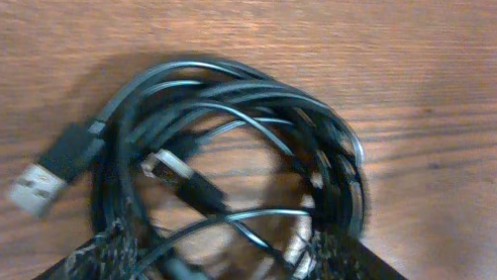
the silver-tipped USB plug located at (x=45, y=177) along-axis offset from the fingertips (cm): 1.8
the silver-tipped USB plug located at (x=45, y=177) offset from gripper (L/R) (cm; count right as positive): -6.1
